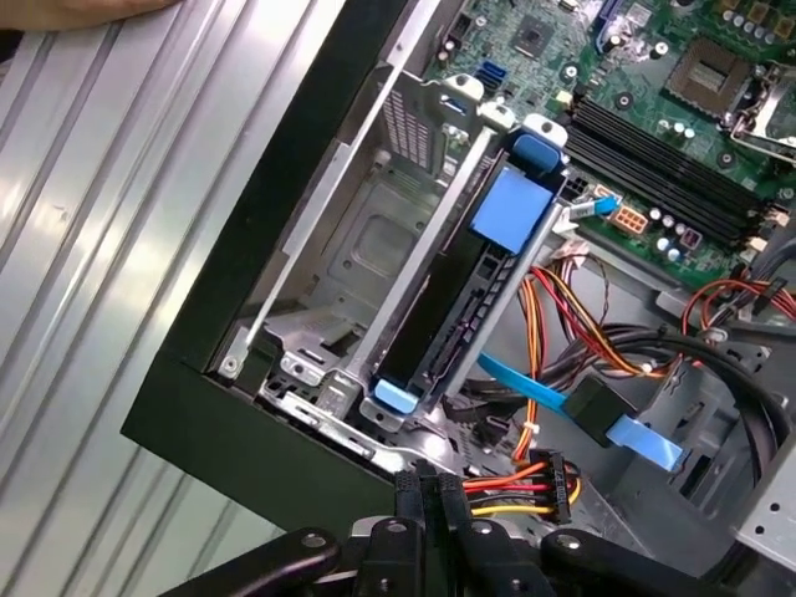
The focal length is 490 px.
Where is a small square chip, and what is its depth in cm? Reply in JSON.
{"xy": [709, 75], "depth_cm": 30.9}
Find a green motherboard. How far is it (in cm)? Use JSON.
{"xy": [554, 46], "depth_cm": 31.4}
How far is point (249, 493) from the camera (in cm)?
17.7
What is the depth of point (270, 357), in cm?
17.8
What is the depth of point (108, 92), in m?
0.349
